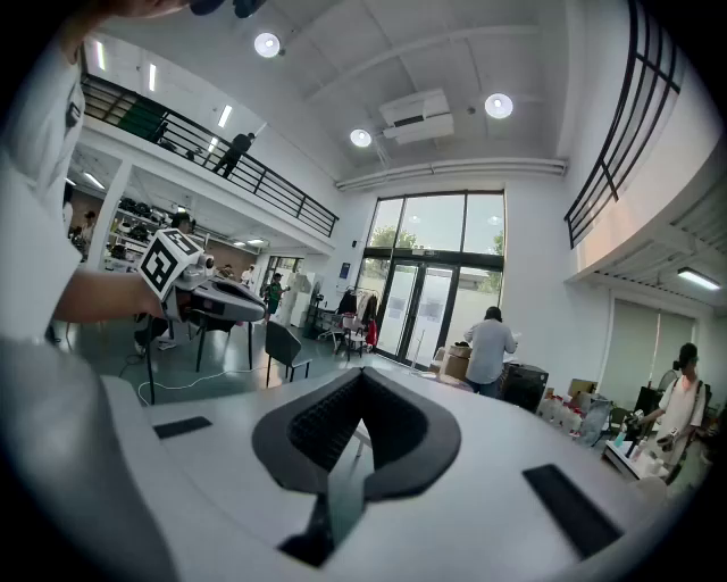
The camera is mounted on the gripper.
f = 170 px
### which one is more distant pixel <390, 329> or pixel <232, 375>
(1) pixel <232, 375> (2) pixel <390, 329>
(2)

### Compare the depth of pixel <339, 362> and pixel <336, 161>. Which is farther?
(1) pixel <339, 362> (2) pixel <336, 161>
(2)

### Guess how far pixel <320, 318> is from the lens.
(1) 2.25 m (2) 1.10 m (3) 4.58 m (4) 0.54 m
(3)

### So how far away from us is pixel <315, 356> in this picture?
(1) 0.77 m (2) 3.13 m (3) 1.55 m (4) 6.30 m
(2)

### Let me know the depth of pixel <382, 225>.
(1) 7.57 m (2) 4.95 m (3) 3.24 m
(2)

